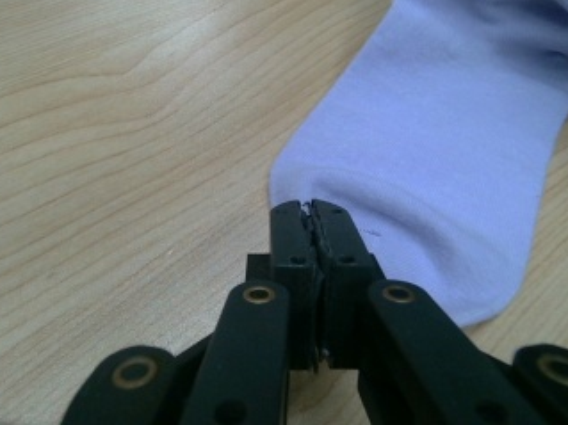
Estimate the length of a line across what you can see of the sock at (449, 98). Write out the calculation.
Actual size ≈ 7.9 cm
Edge pixels: (365, 44), (548, 162)
Size in pixels = √((548 − 365)² + (162 − 44)²) = 218 px
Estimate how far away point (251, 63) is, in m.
0.156
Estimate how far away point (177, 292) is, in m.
0.108
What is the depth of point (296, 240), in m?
0.083
